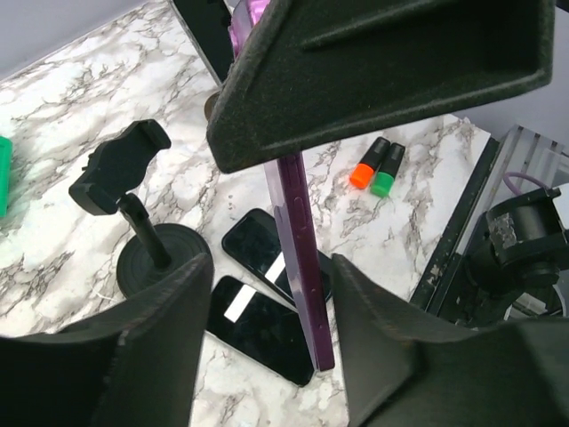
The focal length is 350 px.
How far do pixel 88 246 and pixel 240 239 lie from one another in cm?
18.9

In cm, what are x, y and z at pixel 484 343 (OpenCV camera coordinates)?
(2.3, 1.5, 4.0)

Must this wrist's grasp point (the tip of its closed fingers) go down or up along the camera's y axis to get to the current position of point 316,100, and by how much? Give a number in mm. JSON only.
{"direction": "up", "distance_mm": 48}

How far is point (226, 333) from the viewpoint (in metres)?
0.386

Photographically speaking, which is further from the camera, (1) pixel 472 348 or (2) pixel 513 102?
(2) pixel 513 102

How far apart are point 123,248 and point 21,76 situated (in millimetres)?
381

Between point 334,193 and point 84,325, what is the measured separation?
0.448m

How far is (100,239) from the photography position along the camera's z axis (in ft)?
1.436

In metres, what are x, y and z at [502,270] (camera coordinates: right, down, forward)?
(0.224, 0.055, 0.359)

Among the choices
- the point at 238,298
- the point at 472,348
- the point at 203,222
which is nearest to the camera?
the point at 472,348

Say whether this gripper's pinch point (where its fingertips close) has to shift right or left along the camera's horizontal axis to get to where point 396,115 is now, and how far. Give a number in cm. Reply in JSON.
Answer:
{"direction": "right", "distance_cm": 3.4}

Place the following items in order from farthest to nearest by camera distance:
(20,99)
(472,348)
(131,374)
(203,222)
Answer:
(20,99) → (203,222) → (131,374) → (472,348)

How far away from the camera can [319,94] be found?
3.37 inches

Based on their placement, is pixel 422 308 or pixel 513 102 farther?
pixel 513 102

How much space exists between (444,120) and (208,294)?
0.591 meters

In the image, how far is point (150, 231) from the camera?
34.0 cm

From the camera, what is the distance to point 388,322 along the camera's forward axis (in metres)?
0.076

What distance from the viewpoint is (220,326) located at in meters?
0.389

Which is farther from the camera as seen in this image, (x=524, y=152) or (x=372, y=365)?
(x=524, y=152)

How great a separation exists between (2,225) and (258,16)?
0.495 meters

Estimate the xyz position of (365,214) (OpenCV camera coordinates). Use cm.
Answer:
(11.0, -0.4, 49.2)

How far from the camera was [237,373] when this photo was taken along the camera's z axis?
376 millimetres

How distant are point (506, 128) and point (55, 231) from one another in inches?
28.62

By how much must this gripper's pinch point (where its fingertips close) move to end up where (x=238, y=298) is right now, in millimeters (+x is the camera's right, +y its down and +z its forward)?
(-50, 75, 258)

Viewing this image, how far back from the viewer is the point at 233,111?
0.283 ft

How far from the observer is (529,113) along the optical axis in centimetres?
57.9

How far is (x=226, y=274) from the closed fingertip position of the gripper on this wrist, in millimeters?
294
